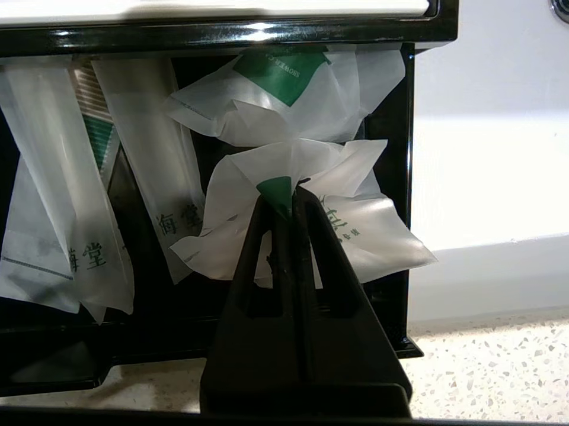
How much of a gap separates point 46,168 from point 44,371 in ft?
0.269

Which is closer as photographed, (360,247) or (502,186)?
(360,247)

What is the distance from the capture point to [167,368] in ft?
0.671

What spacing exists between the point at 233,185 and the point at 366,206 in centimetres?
5.2

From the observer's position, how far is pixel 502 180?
0.352 m

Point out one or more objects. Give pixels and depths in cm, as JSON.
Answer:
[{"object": "box", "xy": [52, 355], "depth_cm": 15.7}]

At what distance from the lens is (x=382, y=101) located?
16.0 cm

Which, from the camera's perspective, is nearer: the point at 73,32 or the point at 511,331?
the point at 73,32

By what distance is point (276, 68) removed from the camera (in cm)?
14.3

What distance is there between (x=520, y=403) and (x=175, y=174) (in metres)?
0.245

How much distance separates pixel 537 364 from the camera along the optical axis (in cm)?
23.8

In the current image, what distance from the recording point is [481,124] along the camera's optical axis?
34.9 centimetres

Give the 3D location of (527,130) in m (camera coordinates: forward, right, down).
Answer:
(0.357, 0.216, -0.074)

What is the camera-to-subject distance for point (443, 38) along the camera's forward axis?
0.452 feet

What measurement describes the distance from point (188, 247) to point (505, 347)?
0.655 feet

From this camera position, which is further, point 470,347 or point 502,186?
point 502,186

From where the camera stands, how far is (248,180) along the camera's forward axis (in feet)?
0.468

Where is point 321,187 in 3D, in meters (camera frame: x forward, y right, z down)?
(0.149, 0.014, -0.010)
